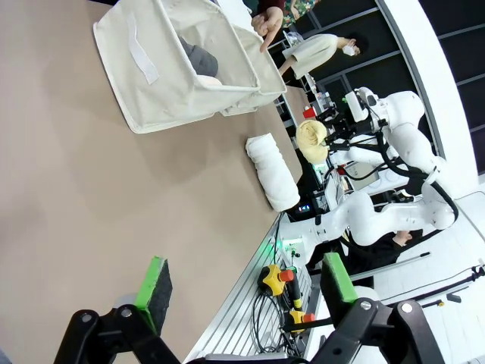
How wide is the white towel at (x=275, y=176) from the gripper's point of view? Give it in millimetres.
79
